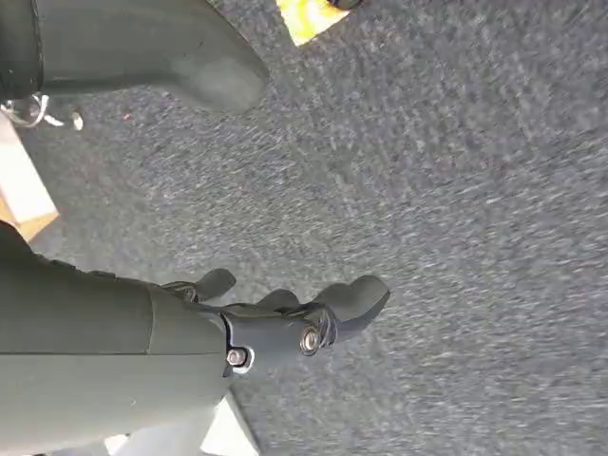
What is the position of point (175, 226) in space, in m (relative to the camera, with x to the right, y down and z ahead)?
(-0.277, -0.003, 0.865)

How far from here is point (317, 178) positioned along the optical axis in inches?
26.52

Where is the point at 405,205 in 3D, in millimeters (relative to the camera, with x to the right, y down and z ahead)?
(149, -33, 622)

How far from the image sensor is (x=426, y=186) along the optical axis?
59.9cm

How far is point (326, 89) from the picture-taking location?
62.2cm

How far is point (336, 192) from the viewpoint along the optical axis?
66.6 cm

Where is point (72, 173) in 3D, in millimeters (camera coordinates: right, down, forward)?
(-573, -136, 976)

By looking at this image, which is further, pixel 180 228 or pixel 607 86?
pixel 180 228

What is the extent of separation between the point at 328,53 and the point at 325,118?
0.302 ft

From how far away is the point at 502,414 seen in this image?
2.134ft

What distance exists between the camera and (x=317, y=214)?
0.694m

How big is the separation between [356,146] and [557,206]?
0.272 meters

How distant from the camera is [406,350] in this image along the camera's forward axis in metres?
0.696

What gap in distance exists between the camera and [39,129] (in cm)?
98.9

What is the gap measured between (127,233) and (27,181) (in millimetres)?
363

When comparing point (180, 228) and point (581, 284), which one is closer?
point (581, 284)

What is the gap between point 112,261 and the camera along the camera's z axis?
1.016 m

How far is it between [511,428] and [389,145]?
47.4cm

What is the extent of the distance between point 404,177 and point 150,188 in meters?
0.538

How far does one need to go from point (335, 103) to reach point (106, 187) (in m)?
0.602
